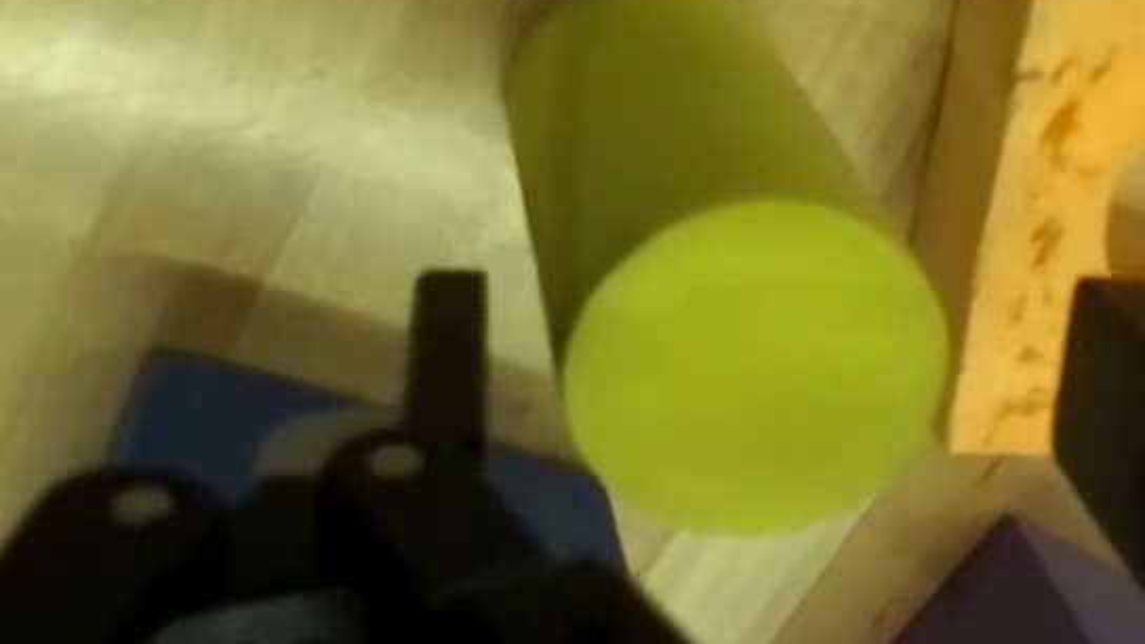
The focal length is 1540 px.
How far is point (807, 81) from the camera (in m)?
0.22
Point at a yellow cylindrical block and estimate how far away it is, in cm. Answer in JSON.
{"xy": [744, 308], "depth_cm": 14.5}
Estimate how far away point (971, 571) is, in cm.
25.3
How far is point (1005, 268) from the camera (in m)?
0.20
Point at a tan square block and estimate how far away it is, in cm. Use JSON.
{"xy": [1137, 7], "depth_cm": 19.2}
